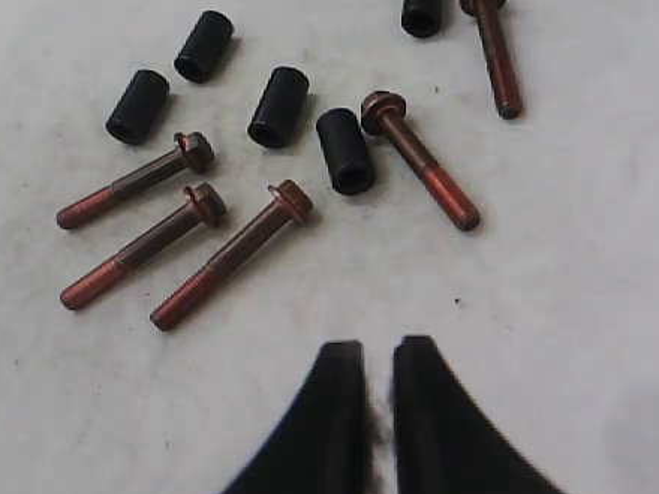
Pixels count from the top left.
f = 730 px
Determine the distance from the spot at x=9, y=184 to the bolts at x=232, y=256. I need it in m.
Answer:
0.129 m.
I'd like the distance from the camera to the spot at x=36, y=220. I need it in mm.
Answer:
312 mm.
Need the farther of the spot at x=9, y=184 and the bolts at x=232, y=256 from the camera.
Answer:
The spot at x=9, y=184.
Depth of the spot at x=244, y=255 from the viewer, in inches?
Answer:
10.3 in.
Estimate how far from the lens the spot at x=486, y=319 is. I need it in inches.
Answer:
8.8 in.
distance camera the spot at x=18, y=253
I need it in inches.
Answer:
12.0 in.
